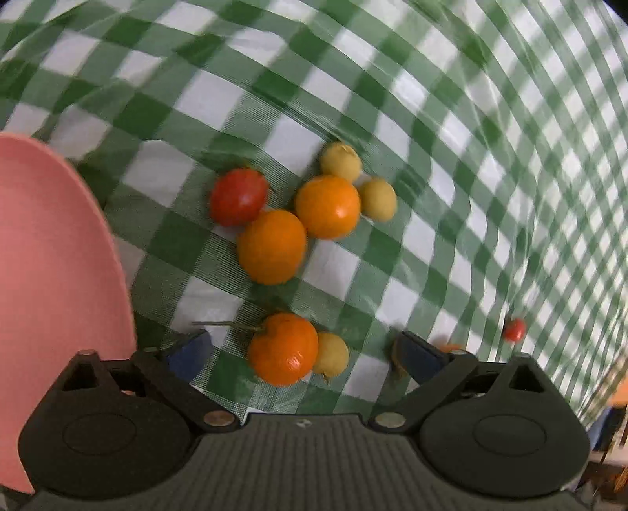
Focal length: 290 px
Input: Is the small yellow fruit nearer to the camera than the orange mandarin, or the other way round?
Output: The orange mandarin.
Input: Give me the width of the orange mandarin, please. In centimeters, please. A rough figure will do.
Output: 4 centimetres.
Input: I want to know how far the small red tomato is from the camera. In centimeters, please. A rough figure will do.
Output: 28 centimetres.
